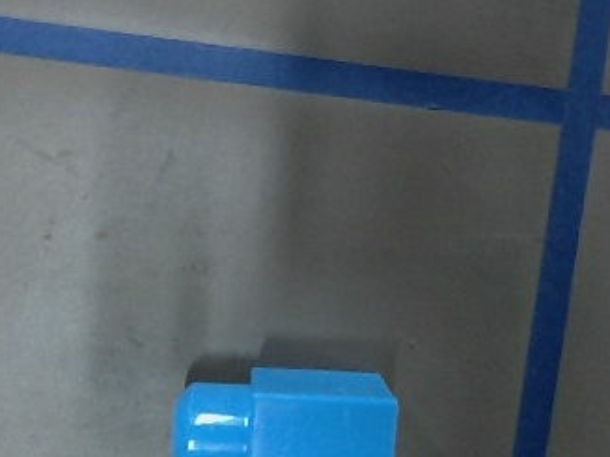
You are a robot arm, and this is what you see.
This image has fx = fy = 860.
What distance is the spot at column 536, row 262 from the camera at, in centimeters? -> Maybe 24.3cm.
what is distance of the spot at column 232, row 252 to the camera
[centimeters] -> Close to 23.6cm.
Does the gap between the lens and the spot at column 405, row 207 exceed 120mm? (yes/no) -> yes
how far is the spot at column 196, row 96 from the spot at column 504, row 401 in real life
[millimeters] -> Close to 121mm.
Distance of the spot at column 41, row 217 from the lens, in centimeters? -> The depth is 23.1cm.
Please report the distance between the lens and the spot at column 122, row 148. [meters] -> 0.232m, roughly.
